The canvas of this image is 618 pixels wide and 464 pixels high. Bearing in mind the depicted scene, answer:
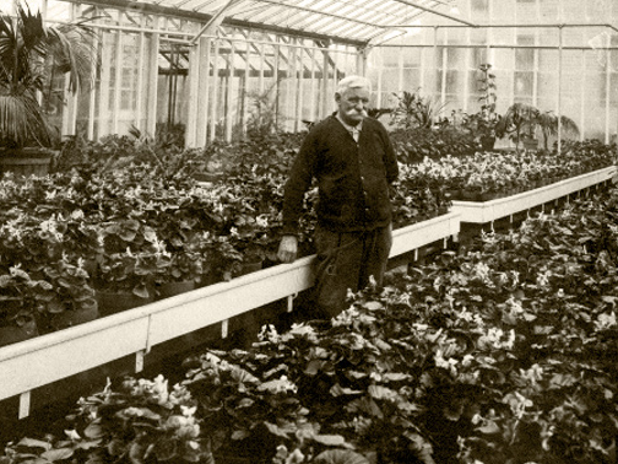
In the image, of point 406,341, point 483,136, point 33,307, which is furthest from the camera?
point 483,136

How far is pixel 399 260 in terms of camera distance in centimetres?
574

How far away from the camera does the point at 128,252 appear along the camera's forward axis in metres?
3.59

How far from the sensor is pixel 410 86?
17980 mm

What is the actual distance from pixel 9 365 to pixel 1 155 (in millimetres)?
3948

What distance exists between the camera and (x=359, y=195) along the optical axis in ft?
13.1

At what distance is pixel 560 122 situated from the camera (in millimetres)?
15468

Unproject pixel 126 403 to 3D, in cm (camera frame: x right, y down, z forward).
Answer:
(-39, 36, 184)

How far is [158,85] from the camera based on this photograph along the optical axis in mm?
15935

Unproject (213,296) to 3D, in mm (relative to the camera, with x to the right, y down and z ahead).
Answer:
(-403, 273, 3643)

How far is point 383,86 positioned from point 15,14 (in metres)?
10.6

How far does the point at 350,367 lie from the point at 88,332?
44.4 inches

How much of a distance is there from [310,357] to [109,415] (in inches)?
24.1

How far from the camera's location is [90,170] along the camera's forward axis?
5675mm

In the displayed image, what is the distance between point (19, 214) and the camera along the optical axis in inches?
166

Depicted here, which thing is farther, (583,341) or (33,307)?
(33,307)

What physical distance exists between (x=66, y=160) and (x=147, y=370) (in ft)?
16.3

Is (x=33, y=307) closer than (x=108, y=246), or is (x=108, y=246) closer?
(x=33, y=307)

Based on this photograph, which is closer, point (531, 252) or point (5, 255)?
point (5, 255)

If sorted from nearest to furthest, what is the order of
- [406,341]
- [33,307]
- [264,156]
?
[406,341] < [33,307] < [264,156]

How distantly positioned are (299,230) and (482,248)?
1004 mm

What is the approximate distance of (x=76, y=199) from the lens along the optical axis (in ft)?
15.3

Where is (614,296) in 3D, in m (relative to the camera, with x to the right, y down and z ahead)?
(1.12, 0.24, 3.06)
